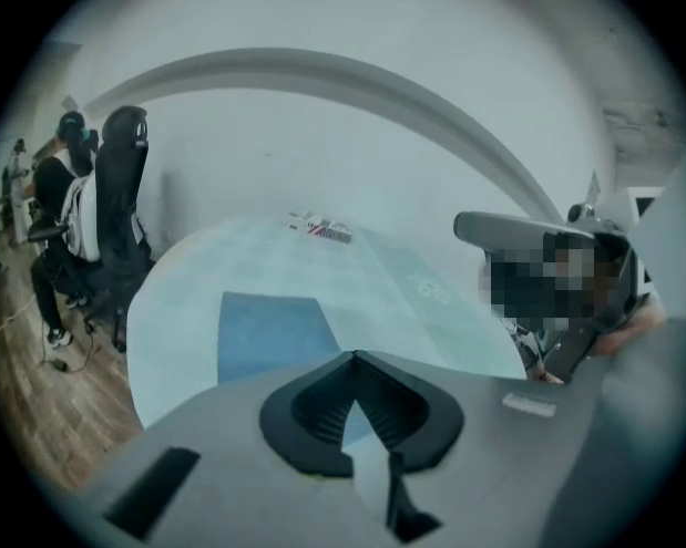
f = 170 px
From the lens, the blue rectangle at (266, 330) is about 21.0 centimeters away.
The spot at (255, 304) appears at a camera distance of 24.2 centimeters.
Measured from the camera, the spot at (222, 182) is 75.4 centimeters away.
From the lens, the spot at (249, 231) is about 45.0 centimeters away.
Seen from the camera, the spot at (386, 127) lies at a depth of 65.2 centimeters.
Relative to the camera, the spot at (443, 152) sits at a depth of 69.7 centimeters.
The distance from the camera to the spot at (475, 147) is 66.2 centimeters.
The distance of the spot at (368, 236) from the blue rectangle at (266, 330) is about 66.4 centimeters.
